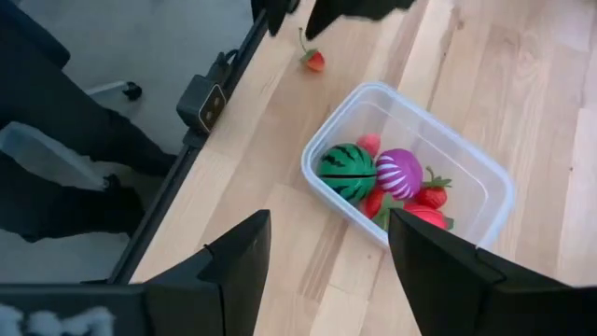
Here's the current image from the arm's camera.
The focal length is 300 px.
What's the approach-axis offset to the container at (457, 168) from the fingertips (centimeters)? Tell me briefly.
Close to 18.0 cm.

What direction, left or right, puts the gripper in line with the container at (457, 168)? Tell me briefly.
Should be right.

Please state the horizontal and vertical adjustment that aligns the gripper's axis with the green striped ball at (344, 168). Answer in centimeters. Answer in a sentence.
The in-plane displacement from the gripper axis to the green striped ball at (344, 168) amounts to 3.1 cm right and 4.2 cm down.

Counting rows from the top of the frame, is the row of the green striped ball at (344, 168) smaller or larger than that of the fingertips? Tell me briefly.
The row number is smaller for the green striped ball at (344, 168).

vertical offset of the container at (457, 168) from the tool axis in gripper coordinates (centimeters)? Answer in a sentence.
In the tool frame, the vertical correction needed to align with the container at (457, 168) is 4.7 cm down.

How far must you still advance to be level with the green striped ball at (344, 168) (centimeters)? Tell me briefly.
Roughly 16.6 cm ahead of the tips.

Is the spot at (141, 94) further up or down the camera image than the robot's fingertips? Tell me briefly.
In the camera image, the spot at (141, 94) appears further up.

